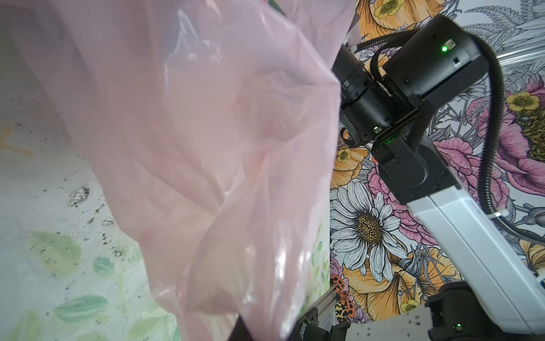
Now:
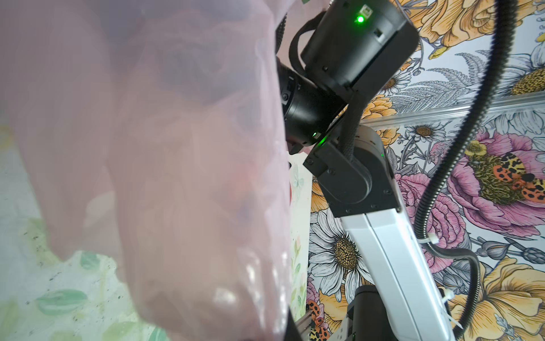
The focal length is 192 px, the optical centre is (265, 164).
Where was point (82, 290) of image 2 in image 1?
[101, 294]
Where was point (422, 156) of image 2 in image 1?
[456, 117]
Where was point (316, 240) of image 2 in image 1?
[337, 216]
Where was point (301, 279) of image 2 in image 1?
[323, 256]
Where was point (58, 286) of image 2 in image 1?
[76, 293]
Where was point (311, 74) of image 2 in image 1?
moved
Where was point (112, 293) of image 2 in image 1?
[132, 294]
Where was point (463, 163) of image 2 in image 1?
[508, 121]
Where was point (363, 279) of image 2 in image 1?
[389, 253]
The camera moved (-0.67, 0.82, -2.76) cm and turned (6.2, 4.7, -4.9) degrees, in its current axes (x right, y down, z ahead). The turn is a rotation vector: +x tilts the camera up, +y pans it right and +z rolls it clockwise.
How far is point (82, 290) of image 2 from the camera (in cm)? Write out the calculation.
Same point in image 1: (101, 294)
Lens distortion: small, but non-square pixels can throw off triangulation
Estimated depth: about 18.9 cm
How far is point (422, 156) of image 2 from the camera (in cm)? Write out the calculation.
Same point in image 1: (456, 117)
Lens distortion: small
Corrected for the turn = (456, 117) rotated by (-6.2, -4.7, 4.9) degrees = (427, 155)
Disparity in x = 427 - 422 = 5 px, too small to triangulate
Estimated depth: about 74.4 cm
